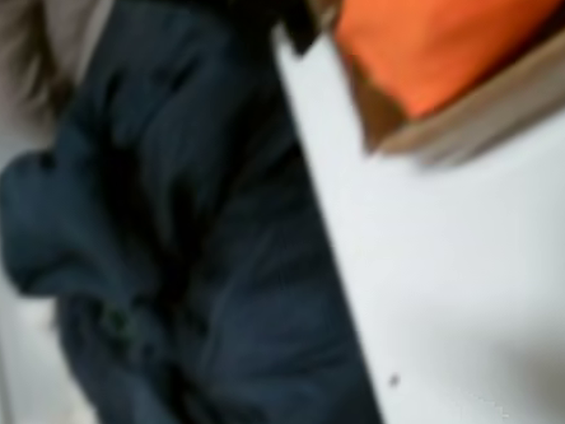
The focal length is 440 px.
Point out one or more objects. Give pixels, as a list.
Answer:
- orange beanbag (443, 12)

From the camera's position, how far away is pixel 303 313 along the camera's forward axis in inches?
13.10

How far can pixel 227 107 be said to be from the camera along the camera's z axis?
0.40 meters

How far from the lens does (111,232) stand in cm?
45.3

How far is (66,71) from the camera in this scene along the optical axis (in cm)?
58.6

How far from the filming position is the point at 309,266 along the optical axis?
1.104 ft

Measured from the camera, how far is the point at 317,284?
1.080ft

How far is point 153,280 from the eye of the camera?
1.437 feet

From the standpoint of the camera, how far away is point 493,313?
0.22 metres

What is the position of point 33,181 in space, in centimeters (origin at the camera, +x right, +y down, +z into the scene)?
(-27.7, -3.4, 48.9)

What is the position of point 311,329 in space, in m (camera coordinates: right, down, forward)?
(0.022, 0.088, 0.329)
